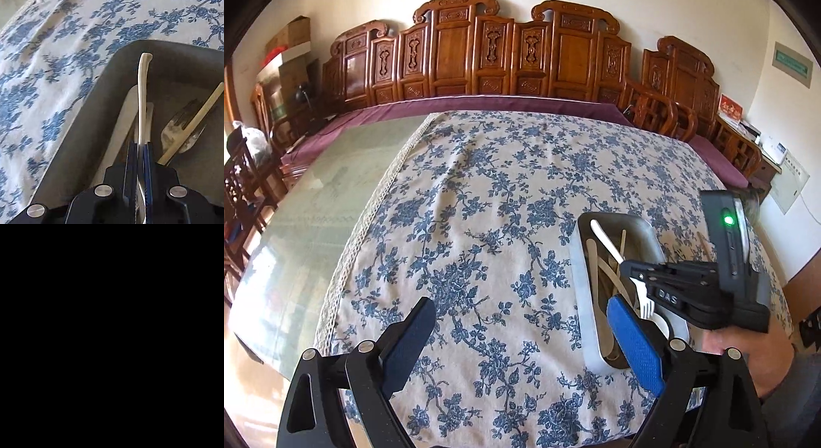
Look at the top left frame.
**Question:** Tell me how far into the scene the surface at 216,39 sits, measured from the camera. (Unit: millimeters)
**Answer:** Around 207 millimeters

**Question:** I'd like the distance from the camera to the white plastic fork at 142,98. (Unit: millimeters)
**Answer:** Around 141 millimeters

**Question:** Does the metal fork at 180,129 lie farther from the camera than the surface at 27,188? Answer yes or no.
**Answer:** No

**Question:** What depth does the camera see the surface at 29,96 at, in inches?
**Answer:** Around 10.3 inches

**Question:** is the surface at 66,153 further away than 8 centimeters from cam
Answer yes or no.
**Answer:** Yes

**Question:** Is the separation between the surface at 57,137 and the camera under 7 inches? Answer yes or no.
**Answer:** No

